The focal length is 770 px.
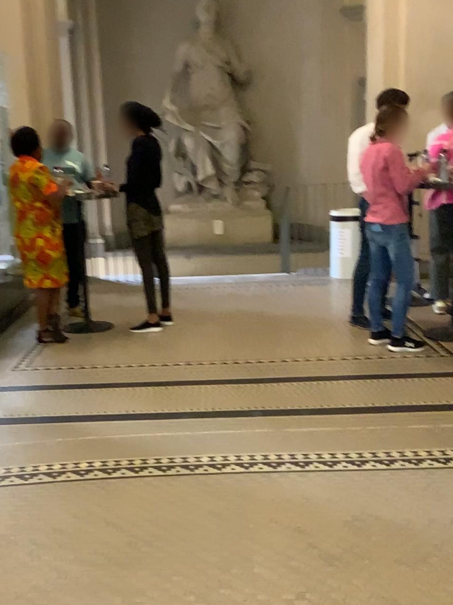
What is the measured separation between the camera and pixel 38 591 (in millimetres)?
2478

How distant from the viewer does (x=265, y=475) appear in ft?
11.0

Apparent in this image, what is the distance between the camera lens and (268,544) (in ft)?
9.06

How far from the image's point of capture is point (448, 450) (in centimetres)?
353

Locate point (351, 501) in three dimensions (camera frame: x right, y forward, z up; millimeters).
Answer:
(499, 3090, -795)

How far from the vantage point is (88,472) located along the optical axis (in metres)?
3.43

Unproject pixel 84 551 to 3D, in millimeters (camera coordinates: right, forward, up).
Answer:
(-509, 2727, -895)

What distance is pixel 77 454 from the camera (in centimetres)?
363

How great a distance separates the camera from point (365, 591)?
2.46 metres

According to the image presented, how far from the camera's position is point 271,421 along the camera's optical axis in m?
4.00

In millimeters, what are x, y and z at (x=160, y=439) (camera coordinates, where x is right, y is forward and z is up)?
(-328, 3789, -682)

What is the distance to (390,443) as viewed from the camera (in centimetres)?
365
